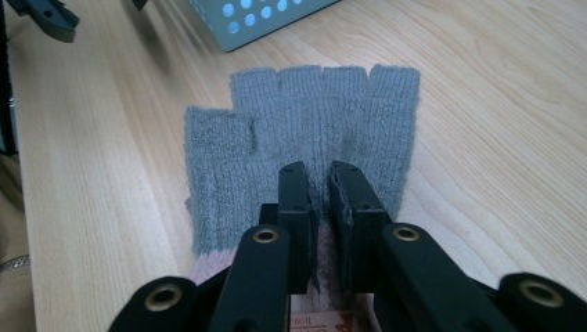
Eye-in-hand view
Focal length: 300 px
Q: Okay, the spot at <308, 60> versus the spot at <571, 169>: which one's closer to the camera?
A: spot at <571, 169>
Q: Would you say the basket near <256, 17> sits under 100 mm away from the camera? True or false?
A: false
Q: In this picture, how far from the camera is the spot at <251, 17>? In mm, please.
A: 240
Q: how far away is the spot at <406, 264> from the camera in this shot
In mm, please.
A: 58
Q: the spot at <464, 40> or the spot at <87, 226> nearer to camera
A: spot at <87, 226>
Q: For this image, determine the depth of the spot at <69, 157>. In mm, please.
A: 222
